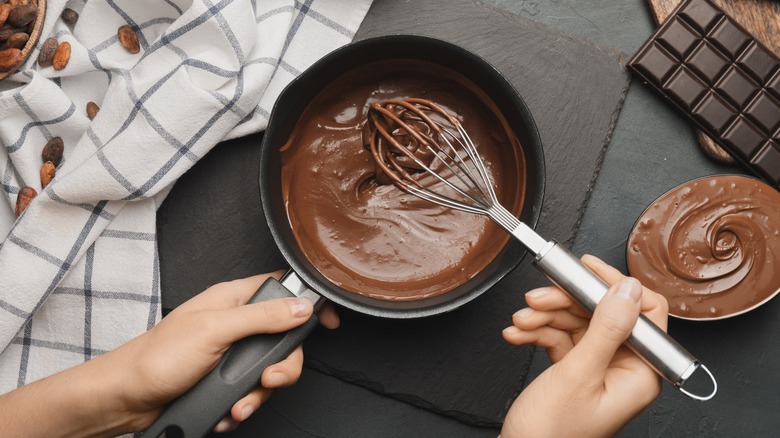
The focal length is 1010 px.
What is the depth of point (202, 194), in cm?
69.4
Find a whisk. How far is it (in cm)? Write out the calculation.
Position in the image: (473, 191)
Edges: (371, 104), (713, 395)
Size in pixels = √((713 - 371)² + (395 - 104)²) = 449 px
True size ≈ 28.0 cm
Distance = focal length · true size / size in pixels = 1010 · 28.0 / 449 = 63.0 cm
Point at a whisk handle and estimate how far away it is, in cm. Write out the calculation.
Position in the image: (644, 327)
Edges: (542, 251), (712, 395)
Size in pixels = √((712 - 542)² + (395 - 251)²) = 223 px
True size ≈ 12.3 cm
Distance = focal length · true size / size in pixels = 1010 · 12.3 / 223 = 55.7 cm
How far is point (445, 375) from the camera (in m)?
0.69
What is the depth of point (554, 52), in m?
0.69
